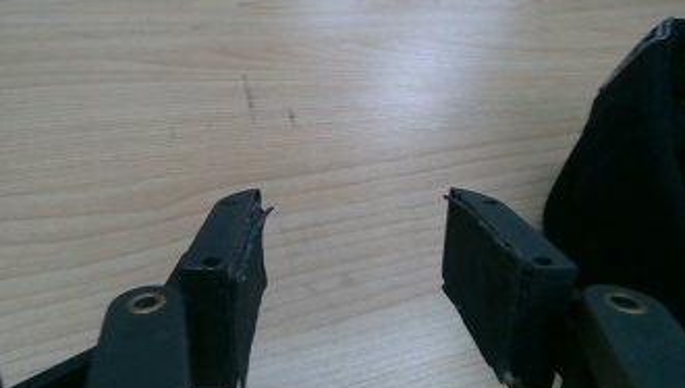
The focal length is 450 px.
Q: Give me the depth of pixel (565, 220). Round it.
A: Pixel (565, 220) is at a depth of 20 cm.
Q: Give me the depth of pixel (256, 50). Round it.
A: Pixel (256, 50) is at a depth of 27 cm.
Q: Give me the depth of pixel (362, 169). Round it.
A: Pixel (362, 169) is at a depth of 23 cm.
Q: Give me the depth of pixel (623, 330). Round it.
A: Pixel (623, 330) is at a depth of 6 cm.
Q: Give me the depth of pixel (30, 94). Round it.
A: Pixel (30, 94) is at a depth of 22 cm.
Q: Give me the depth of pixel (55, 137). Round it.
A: Pixel (55, 137) is at a depth of 20 cm.
